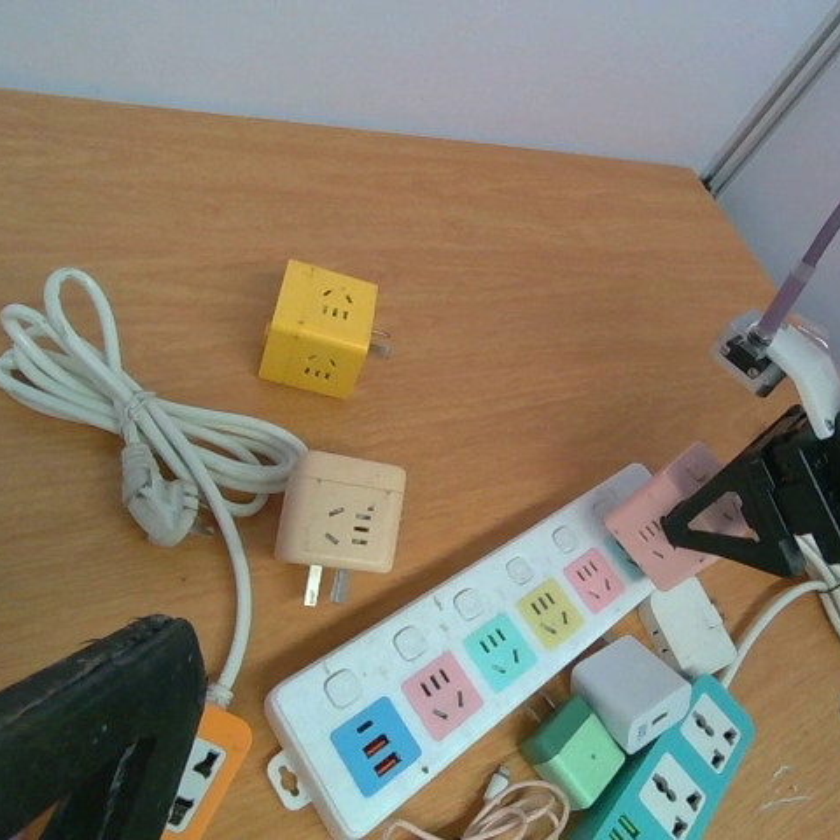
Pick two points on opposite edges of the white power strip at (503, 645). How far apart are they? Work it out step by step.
Real size ≈ 24.2 cm
Endpoints: (275, 789), (632, 565)
Apparent size = √((632 − 275)² + (789 − 565)²) = 421 px
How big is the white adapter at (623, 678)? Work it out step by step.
Real size ≈ 5.7 cm
Endpoints: (599, 651), (667, 729)
Apparent size = √((667 − 599)² + (729 − 651)²) = 103 px
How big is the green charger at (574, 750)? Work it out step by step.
Real size ≈ 4.7 cm
Endpoints: (545, 721), (608, 784)
Apparent size = √((608 − 545)² + (784 − 721)²) = 89 px
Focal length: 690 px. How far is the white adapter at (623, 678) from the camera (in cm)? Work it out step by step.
Distance from the camera = focal length × real size / apparent size = 690 × 5.7 / 103 = 38.2 cm
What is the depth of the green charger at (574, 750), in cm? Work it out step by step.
Distance from the camera = focal length × real size / apparent size = 690 × 4.7 / 89 = 36.4 cm
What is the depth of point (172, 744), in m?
0.09
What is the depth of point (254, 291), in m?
0.48
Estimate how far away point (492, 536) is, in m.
0.45
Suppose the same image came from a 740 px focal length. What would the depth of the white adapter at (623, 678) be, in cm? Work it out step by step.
Distance from the camera = focal length × real size / apparent size = 740 × 5.7 / 103 = 41.0 cm
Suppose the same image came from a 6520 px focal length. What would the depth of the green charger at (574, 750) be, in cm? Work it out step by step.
Distance from the camera = focal length × real size / apparent size = 6520 × 4.7 / 89 = 344.3 cm
